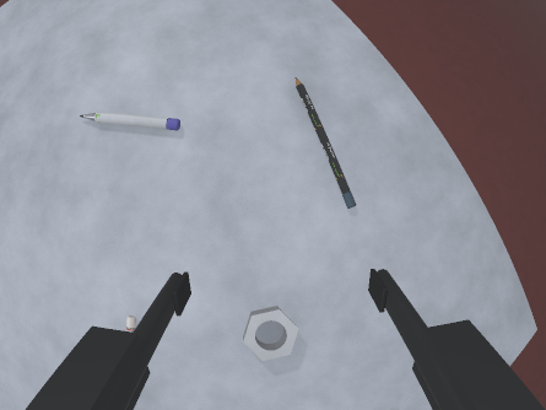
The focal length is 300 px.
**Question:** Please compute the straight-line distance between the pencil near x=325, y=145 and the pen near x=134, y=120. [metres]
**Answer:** Around 0.177m.

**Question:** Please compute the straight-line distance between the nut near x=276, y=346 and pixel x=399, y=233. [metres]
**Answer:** Around 0.150m.

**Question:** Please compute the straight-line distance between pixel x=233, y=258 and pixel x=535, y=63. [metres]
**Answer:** Around 2.602m.

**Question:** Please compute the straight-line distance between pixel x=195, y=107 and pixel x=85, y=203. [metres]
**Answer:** Around 0.138m.

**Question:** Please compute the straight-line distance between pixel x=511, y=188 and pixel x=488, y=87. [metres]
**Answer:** Around 0.602m.

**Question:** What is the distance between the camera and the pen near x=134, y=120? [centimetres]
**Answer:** Around 25.2cm.

